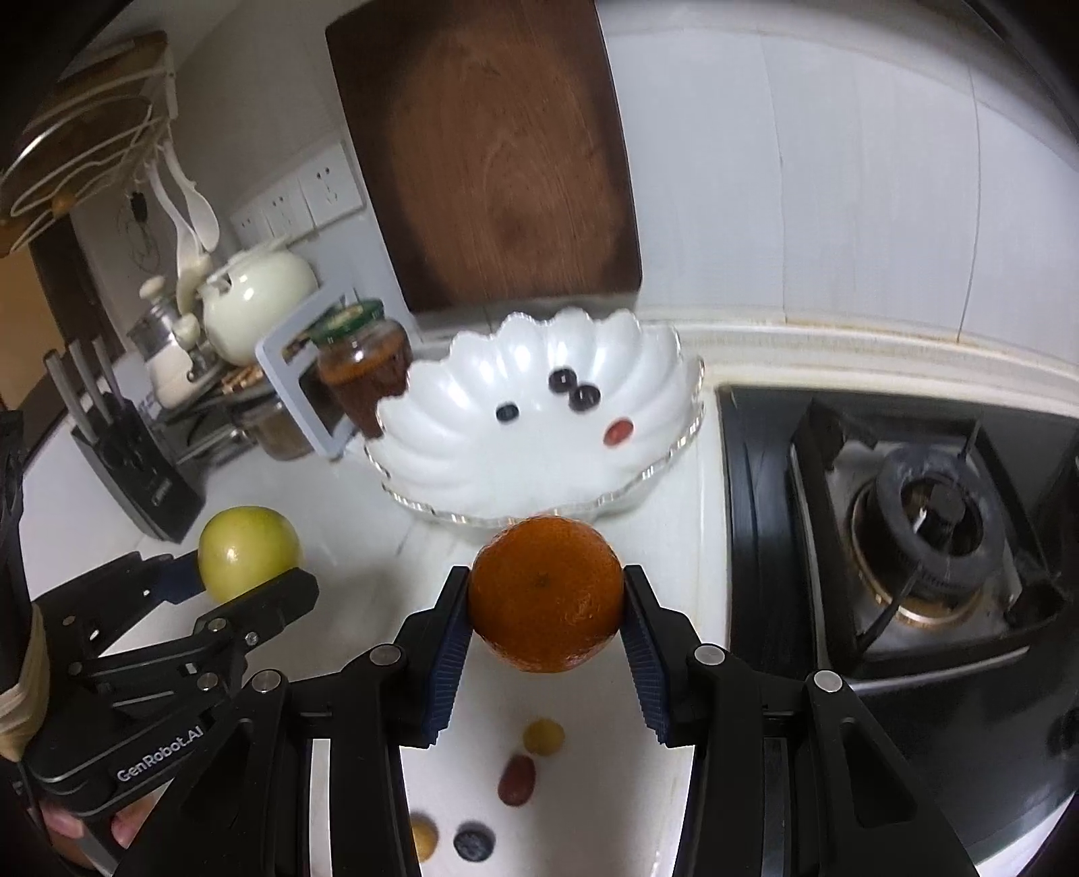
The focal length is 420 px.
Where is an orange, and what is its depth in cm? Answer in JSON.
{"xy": [545, 594], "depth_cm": 9.9}
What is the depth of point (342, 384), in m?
0.37
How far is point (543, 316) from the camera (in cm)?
44.8
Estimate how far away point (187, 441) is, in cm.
50.4
